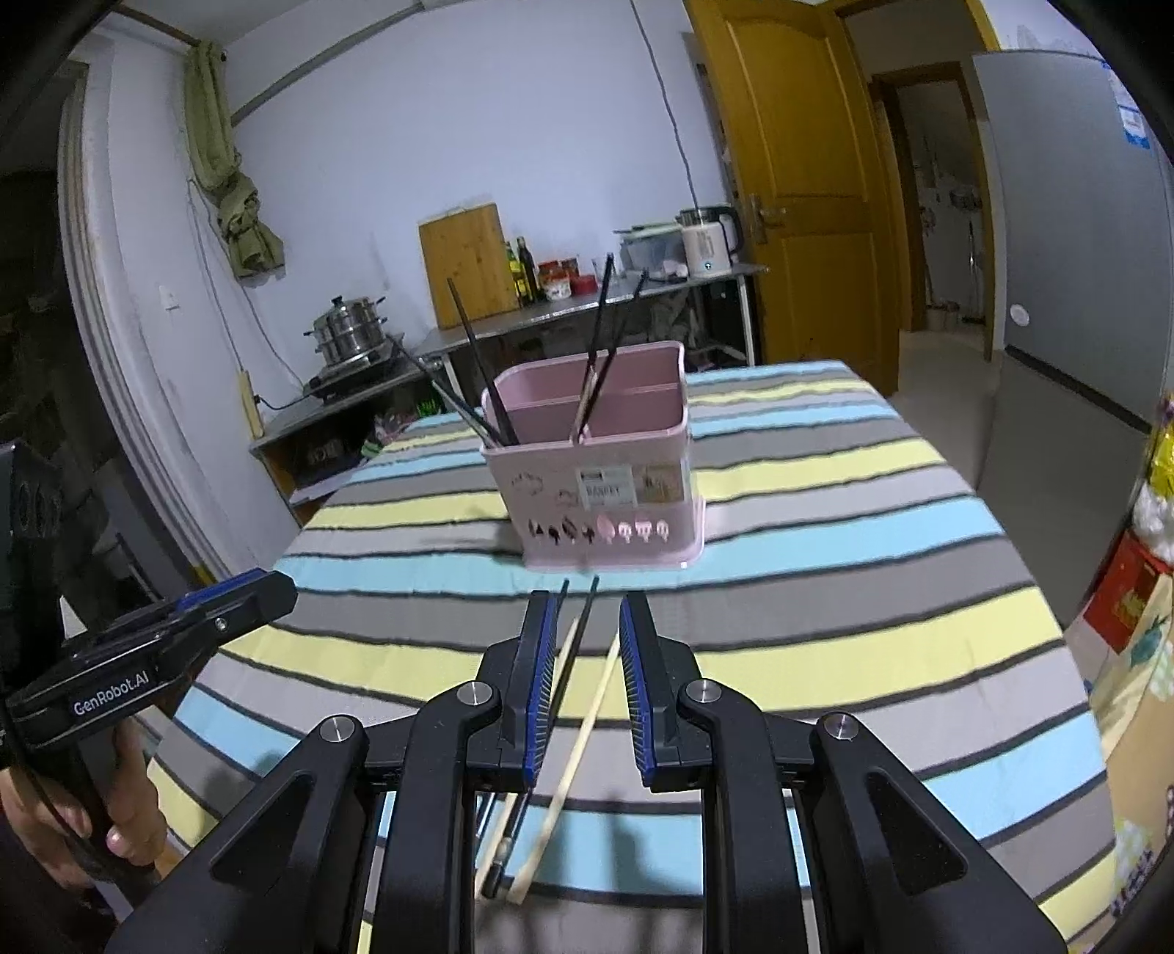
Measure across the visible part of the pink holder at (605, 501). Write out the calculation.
True size ≈ 13.7 cm
Edges: (494, 478), (688, 452)
Size in the image = sqrt((688 - 494)^2 + (478 - 452)^2) = 196 px
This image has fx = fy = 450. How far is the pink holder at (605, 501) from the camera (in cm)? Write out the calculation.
Depth = focal length * true size / size in the image = 450 * 13.7 / 196 = 31.5 cm
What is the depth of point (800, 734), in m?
0.068
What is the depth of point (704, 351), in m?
1.681
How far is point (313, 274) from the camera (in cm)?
139.5
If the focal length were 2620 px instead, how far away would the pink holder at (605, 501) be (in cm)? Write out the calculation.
Depth = focal length * true size / size in the image = 2620 * 13.7 / 196 = 183.1 cm
